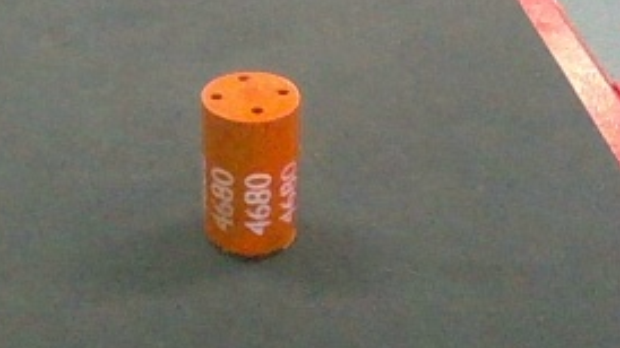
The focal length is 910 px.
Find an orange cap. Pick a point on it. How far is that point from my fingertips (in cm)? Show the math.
Where the fingertips would meet: pixel (318, 323), depth: about 10.1 cm
Orange cap: pixel (250, 163), depth: about 40.7 cm
Ahead = object depth - fingertip depth = 40.7 - 10.1 = 30.6 cm
Right of the fingertips: about -0.4 cm
Down from the fingertips: about -0.3 cm
Distance = sqrt(ahead^2 + right^2 + down^2) = sqrt(30.6^2 + (-0.4)^2 + (-0.3)^2) = 30.6 cm
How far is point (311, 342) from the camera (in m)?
0.391
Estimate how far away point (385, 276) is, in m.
0.427
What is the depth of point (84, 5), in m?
0.701
